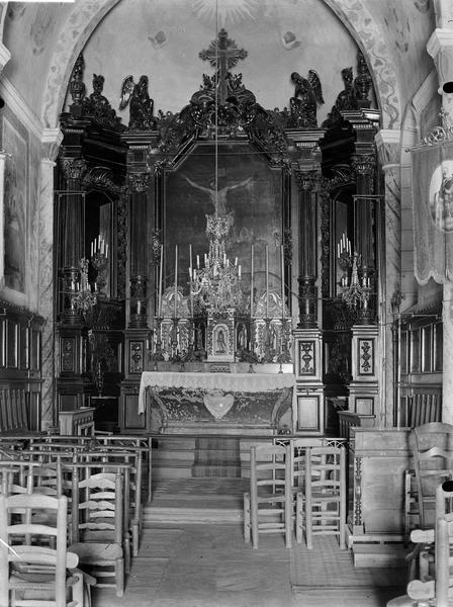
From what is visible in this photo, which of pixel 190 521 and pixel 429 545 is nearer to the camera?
pixel 429 545

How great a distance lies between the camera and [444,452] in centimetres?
741

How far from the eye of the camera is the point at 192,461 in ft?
41.7

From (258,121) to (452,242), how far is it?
6399 mm

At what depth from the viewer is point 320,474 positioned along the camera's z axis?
8.97 metres

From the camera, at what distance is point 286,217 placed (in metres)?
15.1

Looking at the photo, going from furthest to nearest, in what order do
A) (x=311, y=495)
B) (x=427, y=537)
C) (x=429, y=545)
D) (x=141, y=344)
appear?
(x=141, y=344), (x=311, y=495), (x=429, y=545), (x=427, y=537)

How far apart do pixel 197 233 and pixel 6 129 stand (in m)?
4.20

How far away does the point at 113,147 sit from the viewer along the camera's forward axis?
49.7 ft

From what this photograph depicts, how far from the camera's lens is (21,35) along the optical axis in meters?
12.7

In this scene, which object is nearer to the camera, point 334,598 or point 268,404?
point 334,598

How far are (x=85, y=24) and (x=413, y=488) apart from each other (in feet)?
32.5

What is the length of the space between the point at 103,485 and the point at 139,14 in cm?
1061

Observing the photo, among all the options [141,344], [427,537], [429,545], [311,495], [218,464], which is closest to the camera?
[427,537]

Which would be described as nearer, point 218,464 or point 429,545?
point 429,545

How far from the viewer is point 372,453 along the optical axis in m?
7.98

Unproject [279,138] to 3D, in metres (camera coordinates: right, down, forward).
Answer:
(0.93, -2.91, 15.12)

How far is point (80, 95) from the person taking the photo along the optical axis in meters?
14.5

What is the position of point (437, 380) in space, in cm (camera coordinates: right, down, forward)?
(282, 103, 1148)

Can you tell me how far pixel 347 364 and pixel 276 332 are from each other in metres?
1.32

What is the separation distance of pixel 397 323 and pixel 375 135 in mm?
3211

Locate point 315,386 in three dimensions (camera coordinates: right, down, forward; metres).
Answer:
(1.51, 1.41, 14.48)

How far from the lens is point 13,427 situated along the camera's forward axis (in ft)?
39.0
